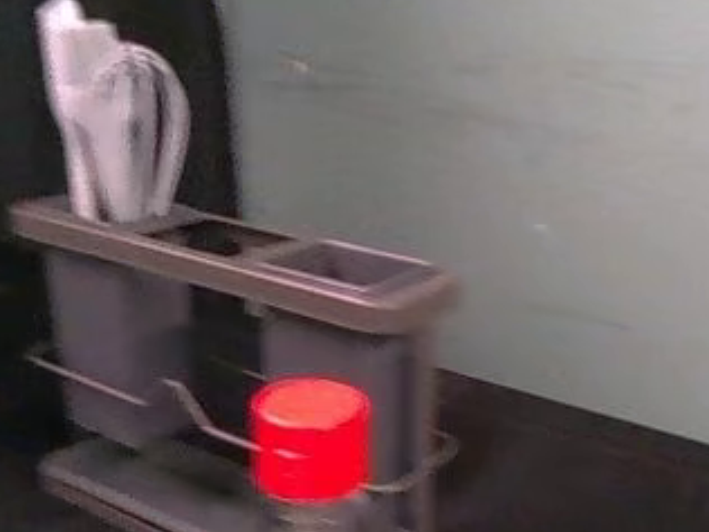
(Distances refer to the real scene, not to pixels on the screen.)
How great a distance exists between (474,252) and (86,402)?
0.58 m

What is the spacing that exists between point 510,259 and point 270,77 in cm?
37.0

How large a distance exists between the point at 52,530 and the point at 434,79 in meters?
0.64

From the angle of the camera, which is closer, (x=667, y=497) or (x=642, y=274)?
(x=667, y=497)

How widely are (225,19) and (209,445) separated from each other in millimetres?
698

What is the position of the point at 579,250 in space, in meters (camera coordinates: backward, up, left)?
(-0.902, 0.016, -0.235)

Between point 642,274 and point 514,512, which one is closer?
point 514,512

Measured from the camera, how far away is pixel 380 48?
98.9cm

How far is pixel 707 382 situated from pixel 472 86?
0.39 m

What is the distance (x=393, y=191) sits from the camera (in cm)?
102.3

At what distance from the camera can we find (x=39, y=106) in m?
1.03

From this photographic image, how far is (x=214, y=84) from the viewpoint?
43.43 inches

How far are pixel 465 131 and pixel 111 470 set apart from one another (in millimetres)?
572

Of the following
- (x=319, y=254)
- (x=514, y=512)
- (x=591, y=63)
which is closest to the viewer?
(x=319, y=254)

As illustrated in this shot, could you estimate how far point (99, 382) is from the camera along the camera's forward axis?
46.9 cm

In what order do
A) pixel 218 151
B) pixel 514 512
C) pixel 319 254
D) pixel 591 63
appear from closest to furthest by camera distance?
pixel 319 254 < pixel 514 512 < pixel 591 63 < pixel 218 151

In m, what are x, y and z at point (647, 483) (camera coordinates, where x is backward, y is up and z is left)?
(-0.513, -0.132, -0.178)

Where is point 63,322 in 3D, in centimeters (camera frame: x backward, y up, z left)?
(-47.5, -3.0, 14.9)

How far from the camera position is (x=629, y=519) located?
0.48m

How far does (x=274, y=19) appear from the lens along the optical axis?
41.94 inches

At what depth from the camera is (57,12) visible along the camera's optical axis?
473 mm

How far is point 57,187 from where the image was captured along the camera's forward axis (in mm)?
1068
